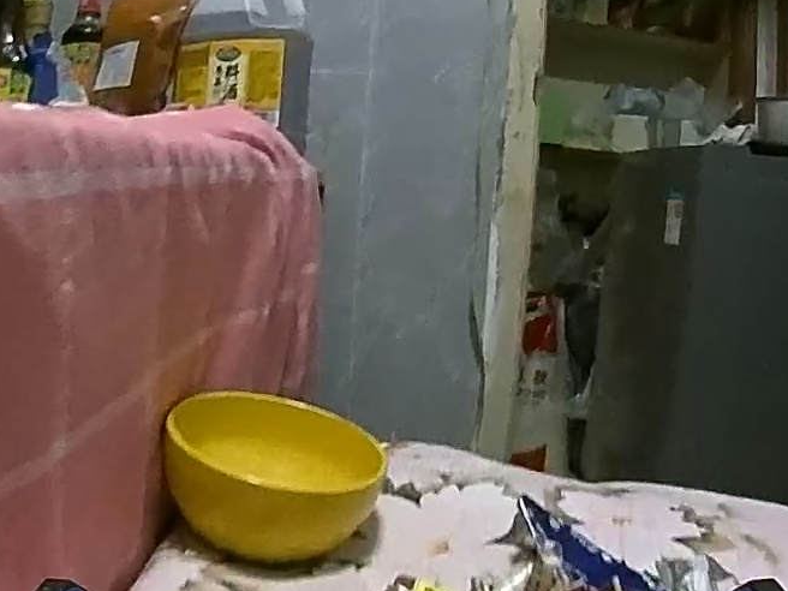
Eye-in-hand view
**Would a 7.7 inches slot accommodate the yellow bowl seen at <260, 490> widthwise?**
yep

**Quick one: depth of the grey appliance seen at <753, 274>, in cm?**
approximately 120.5 centimeters

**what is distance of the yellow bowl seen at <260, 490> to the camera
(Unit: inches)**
approximately 15.1 inches

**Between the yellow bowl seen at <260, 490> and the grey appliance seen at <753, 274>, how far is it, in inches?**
approximately 43.6 inches

